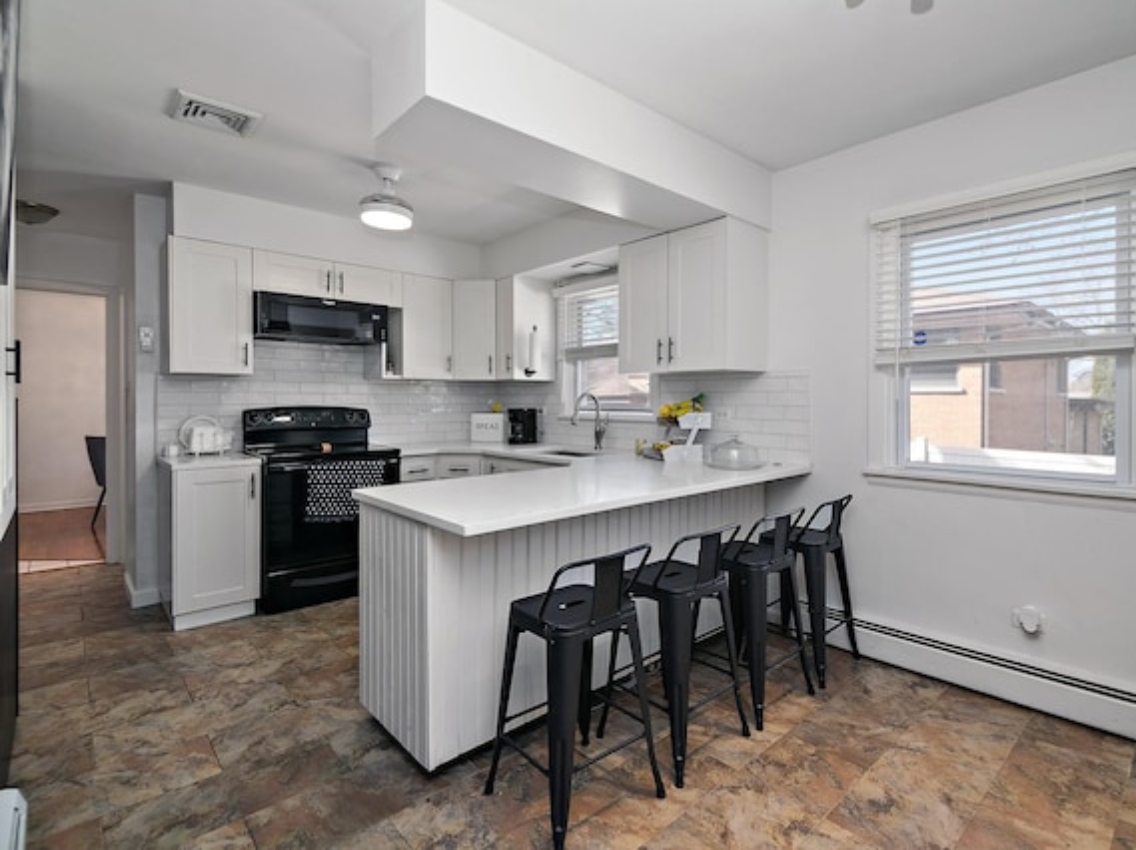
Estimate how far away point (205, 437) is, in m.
3.754
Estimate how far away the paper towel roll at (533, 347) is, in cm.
464.8
